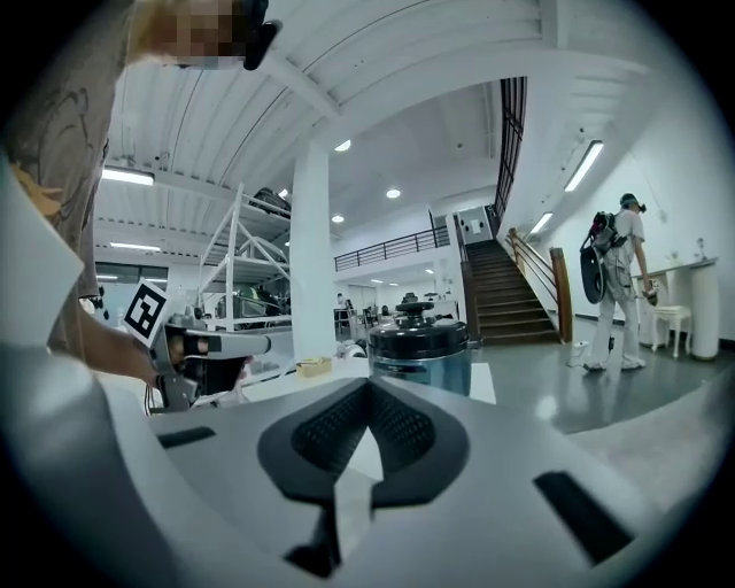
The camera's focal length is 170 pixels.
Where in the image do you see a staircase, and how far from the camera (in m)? (x=505, y=287), 3.02m
